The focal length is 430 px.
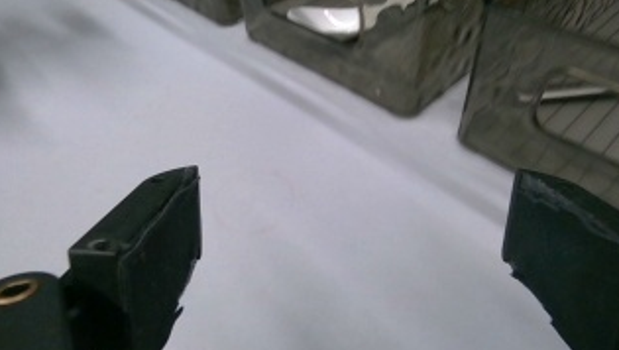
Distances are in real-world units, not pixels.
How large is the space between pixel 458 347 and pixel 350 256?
2.09 inches

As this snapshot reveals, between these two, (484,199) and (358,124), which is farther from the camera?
(358,124)

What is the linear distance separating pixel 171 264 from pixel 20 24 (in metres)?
0.38

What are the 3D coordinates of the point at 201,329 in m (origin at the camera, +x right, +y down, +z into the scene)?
(-0.042, 0.060, 0.167)

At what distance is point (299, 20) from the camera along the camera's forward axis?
0.896ft

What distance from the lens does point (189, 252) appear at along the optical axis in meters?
0.09

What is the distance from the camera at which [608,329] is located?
0.227ft

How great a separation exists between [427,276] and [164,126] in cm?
16.8

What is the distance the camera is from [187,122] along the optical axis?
9.85 inches

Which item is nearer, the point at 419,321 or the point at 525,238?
the point at 525,238

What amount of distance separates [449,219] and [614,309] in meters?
0.12

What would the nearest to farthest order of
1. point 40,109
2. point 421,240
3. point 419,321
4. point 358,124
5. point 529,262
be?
point 529,262, point 419,321, point 421,240, point 358,124, point 40,109

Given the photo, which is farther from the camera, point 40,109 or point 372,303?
point 40,109

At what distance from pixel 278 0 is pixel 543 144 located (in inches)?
7.00

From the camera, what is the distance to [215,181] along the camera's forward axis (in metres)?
0.22

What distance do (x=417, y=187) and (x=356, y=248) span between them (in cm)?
4.4

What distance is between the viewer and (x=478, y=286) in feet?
0.55

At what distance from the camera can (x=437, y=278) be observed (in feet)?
0.57

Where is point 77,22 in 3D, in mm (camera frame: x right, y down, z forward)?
(-193, -127, 348)

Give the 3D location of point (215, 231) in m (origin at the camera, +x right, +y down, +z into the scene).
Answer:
(-0.043, 0.026, 0.197)

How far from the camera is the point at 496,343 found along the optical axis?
0.505 ft

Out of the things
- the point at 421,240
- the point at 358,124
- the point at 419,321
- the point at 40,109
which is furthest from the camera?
the point at 40,109

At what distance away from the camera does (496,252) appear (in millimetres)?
178
